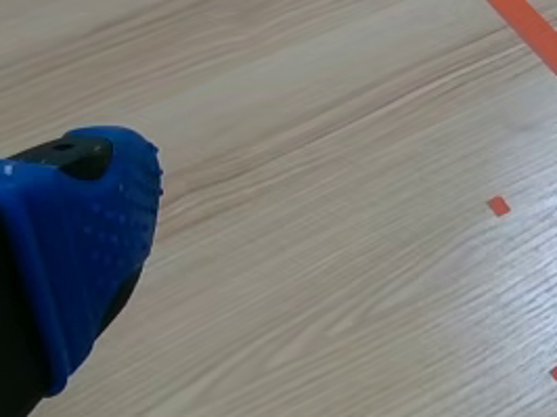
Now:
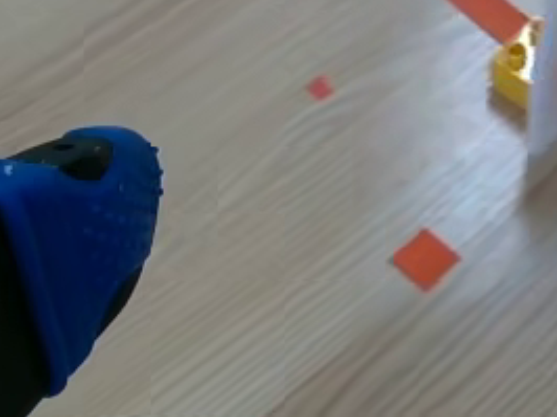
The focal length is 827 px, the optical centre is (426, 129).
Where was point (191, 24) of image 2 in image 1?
[391, 127]
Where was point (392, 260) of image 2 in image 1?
[552, 373]
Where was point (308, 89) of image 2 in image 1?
[488, 204]
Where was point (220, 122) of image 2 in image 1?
[410, 219]
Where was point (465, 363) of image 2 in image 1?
out of view
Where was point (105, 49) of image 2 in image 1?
[314, 136]
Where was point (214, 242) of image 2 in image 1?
[395, 325]
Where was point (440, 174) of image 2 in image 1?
out of view
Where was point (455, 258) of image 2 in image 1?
out of view
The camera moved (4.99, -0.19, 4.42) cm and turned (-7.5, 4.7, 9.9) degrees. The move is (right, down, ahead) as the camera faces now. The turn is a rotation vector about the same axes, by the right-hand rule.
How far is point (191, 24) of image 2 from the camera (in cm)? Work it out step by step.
Same point in image 1: (391, 127)
Lens distortion: small
Corrected for the turn = (391, 127) rotated by (7.5, -4.7, -9.9) degrees = (313, 30)
Disparity in x = 313 − 191 = 122 px
Pixels from centre = 313 − 426 = -113 px
Depth = (focal length × move right − pixels from centre × move ahead) ÷ disparity = (827 × 4.99 − (-113) × 4.42) ÷ 122 = (4126.73 − (-499.46)) ÷ 122 = 4626.19 ÷ 122 = 37.9 cm
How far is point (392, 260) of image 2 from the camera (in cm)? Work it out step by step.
Same point in image 1: (552, 373)
Lens distortion: small
Corrected for the turn = (552, 373) rotated by (7.5, -4.7, -9.9) degrees = (510, 239)
Disparity in x = 510 − 392 = 118 px
Pixels from centre = 510 − 426 = 84 px
Depth = (focal length × move right − pixels from centre × move ahead) ÷ disparity = (827 × 4.99 − 84 × 4.42) ÷ 118 = (4126.73 − 371.28) ÷ 118 = 3755.45 ÷ 118 = 31.8 cm
